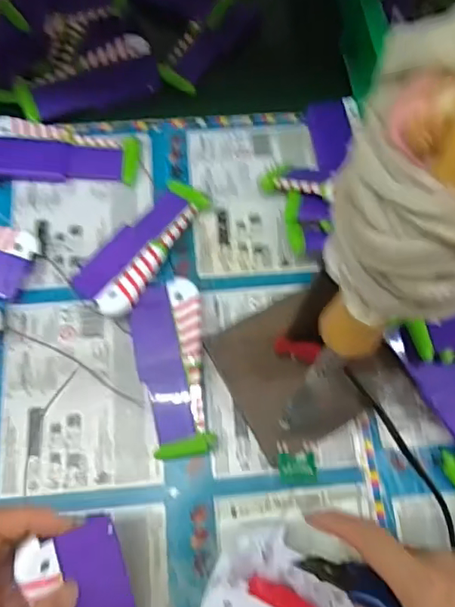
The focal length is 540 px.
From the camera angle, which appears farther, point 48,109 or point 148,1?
point 148,1

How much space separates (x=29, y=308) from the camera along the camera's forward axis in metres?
0.396

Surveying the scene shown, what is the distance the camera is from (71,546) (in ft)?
0.950

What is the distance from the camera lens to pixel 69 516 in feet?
0.976

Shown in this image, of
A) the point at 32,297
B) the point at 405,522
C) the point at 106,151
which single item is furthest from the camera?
the point at 106,151

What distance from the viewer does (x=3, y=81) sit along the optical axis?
1.532 feet

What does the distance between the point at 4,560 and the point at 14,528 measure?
0.023 metres

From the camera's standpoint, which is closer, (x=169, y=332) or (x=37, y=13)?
(x=169, y=332)

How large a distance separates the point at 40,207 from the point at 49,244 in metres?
0.034

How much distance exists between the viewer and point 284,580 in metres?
0.327

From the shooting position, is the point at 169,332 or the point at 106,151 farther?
the point at 106,151

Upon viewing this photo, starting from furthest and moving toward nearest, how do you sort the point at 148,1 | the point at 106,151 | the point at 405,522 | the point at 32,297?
the point at 148,1
the point at 106,151
the point at 32,297
the point at 405,522

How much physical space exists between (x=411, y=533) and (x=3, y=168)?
1.331 feet

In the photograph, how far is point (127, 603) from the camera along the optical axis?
306 mm

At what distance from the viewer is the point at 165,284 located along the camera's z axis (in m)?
0.388

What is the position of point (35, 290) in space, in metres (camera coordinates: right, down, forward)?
(-0.142, -0.010, 0.399)

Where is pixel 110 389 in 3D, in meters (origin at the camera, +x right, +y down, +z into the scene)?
(-0.082, 0.061, 0.379)

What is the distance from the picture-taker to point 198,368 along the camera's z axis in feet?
1.227

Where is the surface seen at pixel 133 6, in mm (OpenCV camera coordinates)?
(-90, -287, 515)

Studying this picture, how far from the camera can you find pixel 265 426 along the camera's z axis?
1.200ft

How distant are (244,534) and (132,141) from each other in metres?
0.308

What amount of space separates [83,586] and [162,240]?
0.229m
